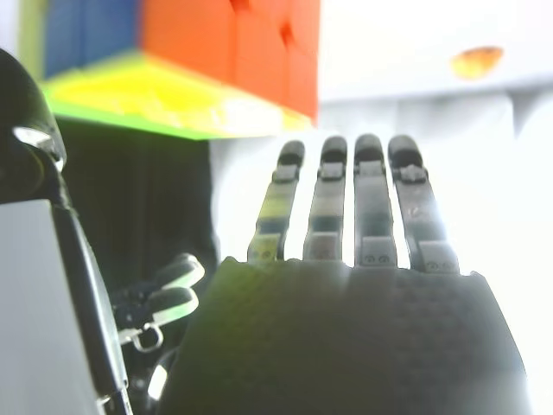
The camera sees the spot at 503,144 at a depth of 34.7 centimetres.
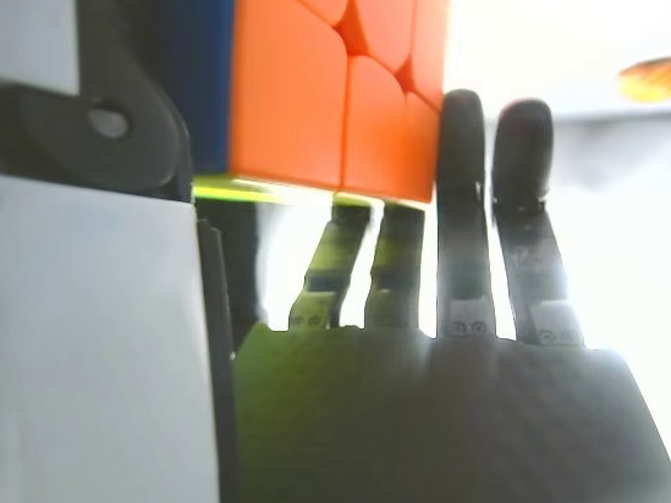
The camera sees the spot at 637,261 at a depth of 30.6 centimetres.
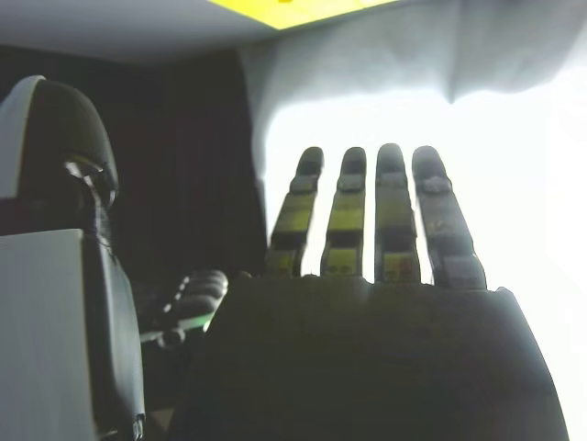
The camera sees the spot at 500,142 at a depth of 32.7 centimetres.
